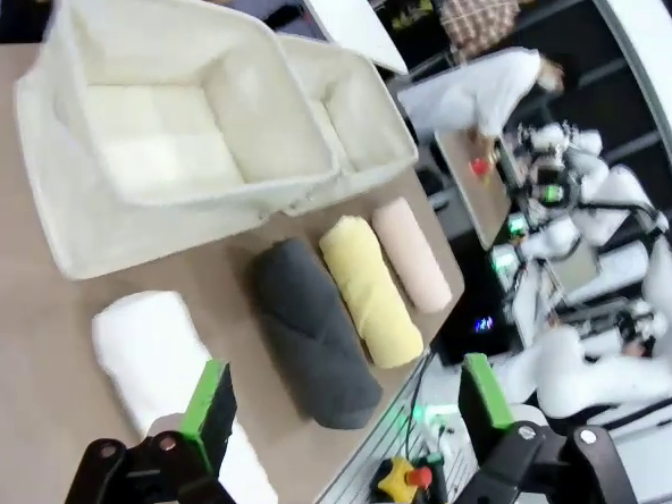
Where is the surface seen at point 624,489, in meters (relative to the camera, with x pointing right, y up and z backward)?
(0.065, -0.053, -0.064)

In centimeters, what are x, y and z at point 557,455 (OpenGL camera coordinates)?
(5.6, -5.2, -8.5)

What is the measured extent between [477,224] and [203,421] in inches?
73.48

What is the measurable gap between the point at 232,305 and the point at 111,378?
0.16 m

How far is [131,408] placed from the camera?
269 mm

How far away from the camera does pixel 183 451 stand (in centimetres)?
9.0

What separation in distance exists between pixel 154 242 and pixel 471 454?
1.09 meters

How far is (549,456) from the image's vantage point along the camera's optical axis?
0.278 feet

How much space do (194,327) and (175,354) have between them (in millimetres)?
110

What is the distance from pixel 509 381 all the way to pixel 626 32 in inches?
158.63

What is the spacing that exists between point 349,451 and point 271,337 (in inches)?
7.52

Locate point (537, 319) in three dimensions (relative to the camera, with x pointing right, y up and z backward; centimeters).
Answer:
(116.0, -38.9, -216.0)

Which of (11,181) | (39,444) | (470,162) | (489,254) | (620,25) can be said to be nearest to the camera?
(39,444)

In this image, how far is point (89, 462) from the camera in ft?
0.26

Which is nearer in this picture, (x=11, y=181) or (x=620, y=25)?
(x=11, y=181)

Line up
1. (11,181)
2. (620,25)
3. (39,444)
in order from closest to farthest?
(39,444), (11,181), (620,25)

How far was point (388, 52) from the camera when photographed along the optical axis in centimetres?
138.3

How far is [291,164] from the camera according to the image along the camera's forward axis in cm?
47.9

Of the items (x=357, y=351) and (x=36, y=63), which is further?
(x=357, y=351)

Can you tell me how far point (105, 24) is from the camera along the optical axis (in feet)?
0.97

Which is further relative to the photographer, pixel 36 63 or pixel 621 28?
pixel 621 28

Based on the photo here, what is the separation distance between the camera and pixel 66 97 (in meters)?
0.24

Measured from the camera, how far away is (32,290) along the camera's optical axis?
271 mm
